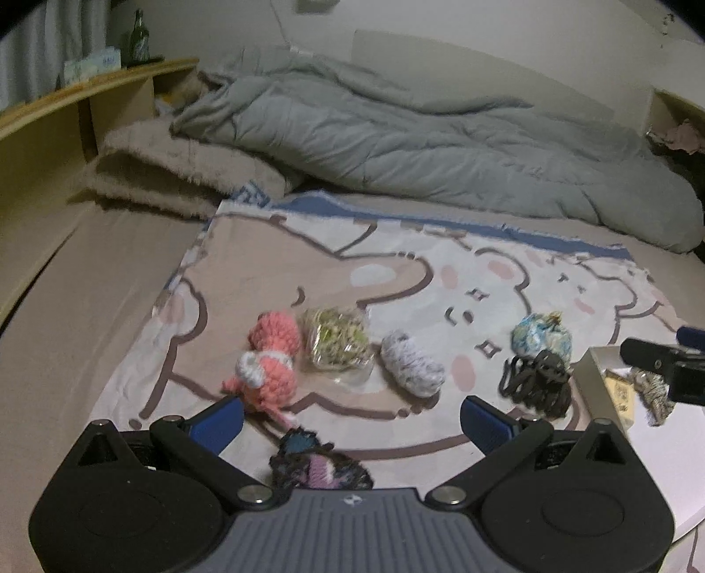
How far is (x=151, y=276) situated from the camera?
0.44 metres

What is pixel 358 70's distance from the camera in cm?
84.0

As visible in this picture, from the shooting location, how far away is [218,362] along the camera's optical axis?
0.34m

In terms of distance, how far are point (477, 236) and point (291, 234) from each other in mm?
330

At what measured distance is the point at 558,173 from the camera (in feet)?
2.29

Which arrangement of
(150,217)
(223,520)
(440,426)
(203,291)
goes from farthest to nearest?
(150,217)
(203,291)
(440,426)
(223,520)

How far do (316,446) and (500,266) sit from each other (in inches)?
16.99

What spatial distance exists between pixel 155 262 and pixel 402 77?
102.2cm

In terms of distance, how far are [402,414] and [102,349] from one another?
376mm

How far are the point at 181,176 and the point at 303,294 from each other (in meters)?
0.36

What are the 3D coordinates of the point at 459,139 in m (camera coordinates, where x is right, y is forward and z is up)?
(0.286, 0.749, 0.487)

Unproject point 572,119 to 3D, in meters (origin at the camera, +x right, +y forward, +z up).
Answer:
(0.796, 0.819, 0.733)

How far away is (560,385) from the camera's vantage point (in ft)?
0.99

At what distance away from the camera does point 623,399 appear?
303 mm

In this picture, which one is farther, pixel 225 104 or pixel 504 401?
pixel 225 104

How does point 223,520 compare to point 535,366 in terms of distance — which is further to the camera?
point 535,366

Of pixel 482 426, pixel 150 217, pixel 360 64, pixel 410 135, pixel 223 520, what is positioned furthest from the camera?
pixel 360 64

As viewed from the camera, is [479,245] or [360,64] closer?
[479,245]

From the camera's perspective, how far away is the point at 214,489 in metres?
0.06

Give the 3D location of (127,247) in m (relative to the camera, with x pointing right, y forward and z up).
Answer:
(-0.404, 0.479, 0.133)

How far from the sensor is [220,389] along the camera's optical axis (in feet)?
1.03

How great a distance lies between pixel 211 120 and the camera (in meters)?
0.48

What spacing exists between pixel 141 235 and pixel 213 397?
1.327 feet
